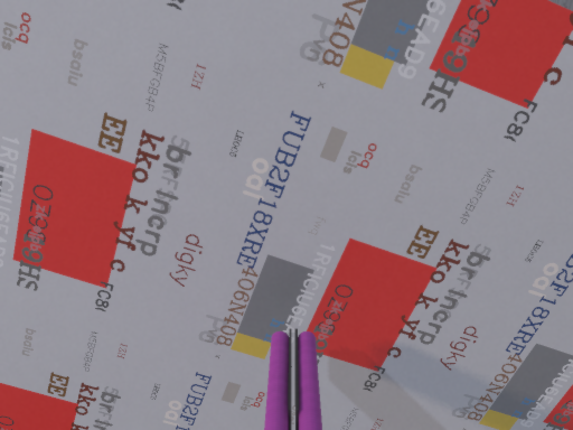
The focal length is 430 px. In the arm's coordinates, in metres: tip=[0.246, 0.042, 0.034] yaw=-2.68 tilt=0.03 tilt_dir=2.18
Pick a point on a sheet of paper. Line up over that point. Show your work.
Sheet of paper: at (285, 212)
Where the gripper would land: (293, 314)
Gap right in the picture: about -0.002 m
Gap up in the picture: about 0.030 m
Picture right, in the arm's axes = (cos(yaw), sin(yaw)) = (cos(-2.68), sin(-2.68)) = (-0.895, -0.445)
Picture up, in the arm's axes = (-sin(yaw), cos(yaw)) = (0.445, -0.895)
Move = gap right * picture right + gap up * picture up = -0.002 * (-0.895, -0.445) + 0.030 * (0.445, -0.895) = (0.015, -0.026) m
New position = tip + move = (0.246, 0.042) + (0.015, -0.026) = (0.261, 0.016) m
Length of the move = sqrt(0.015^2 + (-0.026)^2) = 0.030 m
Lined up before the move (within 0.02 m)? 0.030 >= 0.02, so no
